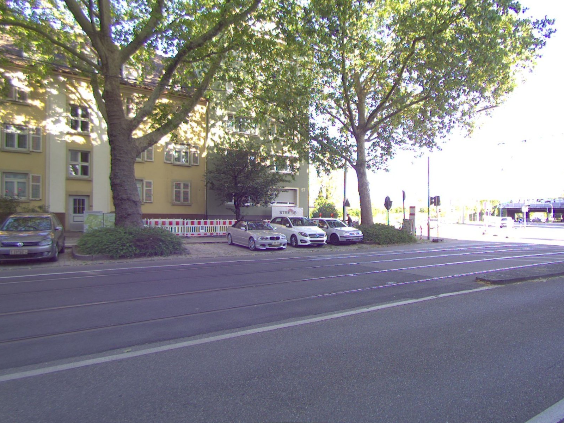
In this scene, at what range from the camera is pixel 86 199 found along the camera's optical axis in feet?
79.0

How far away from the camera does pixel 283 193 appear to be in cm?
3194

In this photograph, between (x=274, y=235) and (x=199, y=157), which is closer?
(x=274, y=235)

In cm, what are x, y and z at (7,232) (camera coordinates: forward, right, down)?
(1115, -860, 63)

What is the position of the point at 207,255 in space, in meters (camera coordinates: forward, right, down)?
(13.11, -2.80, 1.59)

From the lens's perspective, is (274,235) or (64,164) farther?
(64,164)

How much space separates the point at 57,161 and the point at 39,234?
13.8 meters

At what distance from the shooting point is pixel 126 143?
1443 centimetres

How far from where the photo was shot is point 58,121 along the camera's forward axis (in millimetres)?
23014

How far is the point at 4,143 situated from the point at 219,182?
13503mm

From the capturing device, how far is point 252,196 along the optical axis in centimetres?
2634

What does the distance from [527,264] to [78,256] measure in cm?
1403

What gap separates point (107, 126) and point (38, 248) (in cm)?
538

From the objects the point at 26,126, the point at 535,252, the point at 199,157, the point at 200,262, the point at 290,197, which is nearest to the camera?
the point at 200,262

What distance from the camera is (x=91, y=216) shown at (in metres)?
15.9

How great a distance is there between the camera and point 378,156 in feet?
86.6

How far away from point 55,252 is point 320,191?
54808 mm

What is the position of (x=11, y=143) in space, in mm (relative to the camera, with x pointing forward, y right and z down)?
(22267, -16922, -4103)

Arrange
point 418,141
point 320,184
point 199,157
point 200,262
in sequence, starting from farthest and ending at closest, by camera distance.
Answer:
point 320,184 → point 199,157 → point 418,141 → point 200,262

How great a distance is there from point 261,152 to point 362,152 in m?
10.4

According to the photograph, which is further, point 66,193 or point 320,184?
point 320,184

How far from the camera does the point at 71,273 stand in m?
8.38

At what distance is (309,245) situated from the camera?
17.3 m
